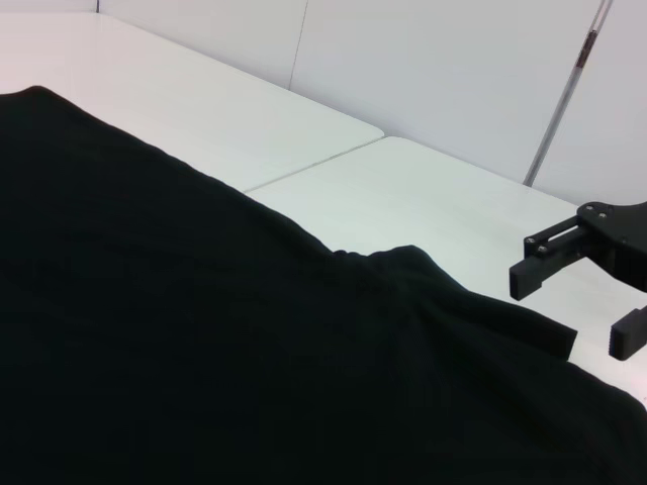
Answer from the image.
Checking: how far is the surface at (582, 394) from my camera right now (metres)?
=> 0.404 metres
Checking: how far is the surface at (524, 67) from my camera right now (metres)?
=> 0.753 metres
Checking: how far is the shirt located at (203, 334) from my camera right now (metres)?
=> 0.382 metres
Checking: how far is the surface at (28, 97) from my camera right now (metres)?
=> 0.639 metres
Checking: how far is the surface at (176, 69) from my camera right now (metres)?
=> 0.861 metres
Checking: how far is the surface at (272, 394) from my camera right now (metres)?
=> 0.350 metres
